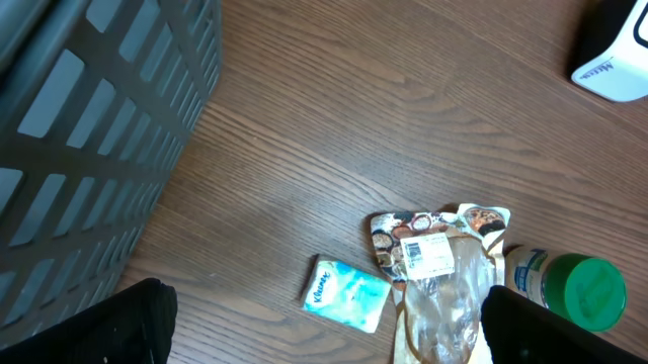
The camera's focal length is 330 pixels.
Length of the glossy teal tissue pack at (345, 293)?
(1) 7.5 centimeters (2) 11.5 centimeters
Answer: (1) 7.5 centimeters
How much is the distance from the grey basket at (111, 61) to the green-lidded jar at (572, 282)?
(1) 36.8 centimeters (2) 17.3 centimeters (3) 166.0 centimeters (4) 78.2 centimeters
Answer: (1) 36.8 centimeters
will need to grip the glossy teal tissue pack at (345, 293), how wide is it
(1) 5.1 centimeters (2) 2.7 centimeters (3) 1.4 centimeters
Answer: (1) 5.1 centimeters
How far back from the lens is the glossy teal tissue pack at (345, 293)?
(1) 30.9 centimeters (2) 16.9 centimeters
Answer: (1) 30.9 centimeters
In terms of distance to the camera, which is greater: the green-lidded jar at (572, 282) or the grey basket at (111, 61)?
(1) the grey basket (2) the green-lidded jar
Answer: (2) the green-lidded jar
